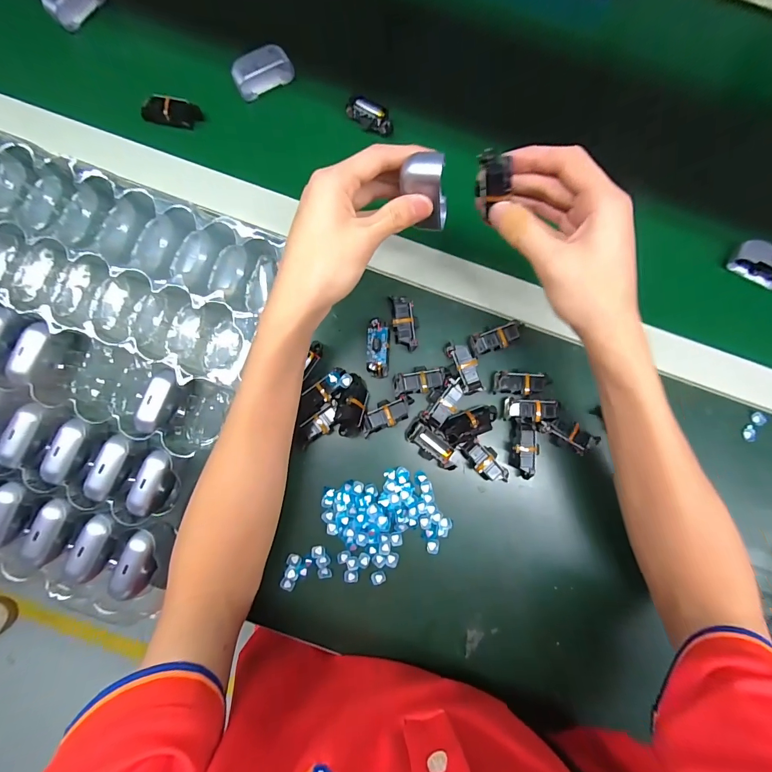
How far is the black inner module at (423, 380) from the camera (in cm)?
35.6
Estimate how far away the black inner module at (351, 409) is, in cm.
34.6
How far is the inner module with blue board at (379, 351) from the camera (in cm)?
35.8
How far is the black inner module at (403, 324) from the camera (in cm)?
36.4
